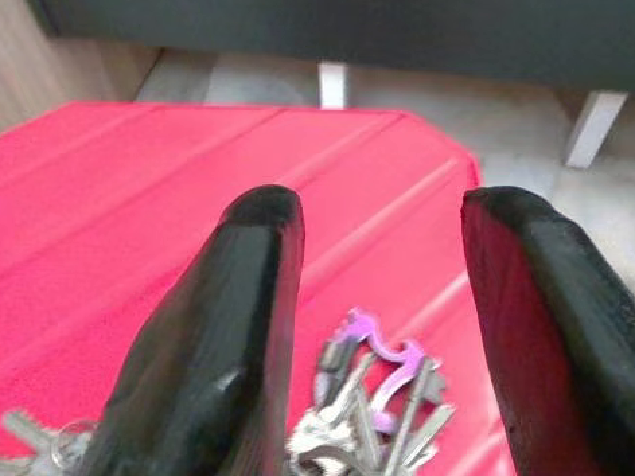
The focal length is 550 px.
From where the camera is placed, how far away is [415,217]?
0.251 meters

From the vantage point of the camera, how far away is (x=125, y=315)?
8.89 inches

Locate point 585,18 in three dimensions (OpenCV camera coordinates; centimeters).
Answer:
(28.6, -23.5, 54.3)

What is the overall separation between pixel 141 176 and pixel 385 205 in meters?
0.121

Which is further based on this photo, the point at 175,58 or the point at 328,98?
the point at 175,58

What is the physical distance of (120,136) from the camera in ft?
0.949

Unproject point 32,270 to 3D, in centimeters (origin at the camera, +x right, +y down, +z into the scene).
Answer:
(-12.2, 1.4, 24.1)

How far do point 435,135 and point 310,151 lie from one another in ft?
0.225

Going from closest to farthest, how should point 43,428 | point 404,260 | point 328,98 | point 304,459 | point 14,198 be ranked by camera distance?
point 304,459
point 43,428
point 404,260
point 14,198
point 328,98

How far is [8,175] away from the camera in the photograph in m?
0.277

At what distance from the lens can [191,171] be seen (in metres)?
0.272

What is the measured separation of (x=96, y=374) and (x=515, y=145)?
78.7cm

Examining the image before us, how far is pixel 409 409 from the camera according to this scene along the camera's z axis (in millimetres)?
187

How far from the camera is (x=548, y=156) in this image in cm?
83.9

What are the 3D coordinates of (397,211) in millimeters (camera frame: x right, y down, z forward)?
(38, -13, 254)

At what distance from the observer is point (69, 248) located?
0.248m

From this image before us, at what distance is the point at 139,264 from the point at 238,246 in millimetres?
184

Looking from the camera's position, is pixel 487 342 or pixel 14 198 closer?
pixel 487 342

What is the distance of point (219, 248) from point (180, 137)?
23.1 centimetres

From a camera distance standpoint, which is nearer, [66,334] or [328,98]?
[66,334]

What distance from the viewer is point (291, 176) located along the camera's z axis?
26.9 centimetres

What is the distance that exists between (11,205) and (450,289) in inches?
8.17

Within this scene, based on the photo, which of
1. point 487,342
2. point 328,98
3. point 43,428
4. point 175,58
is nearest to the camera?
point 487,342
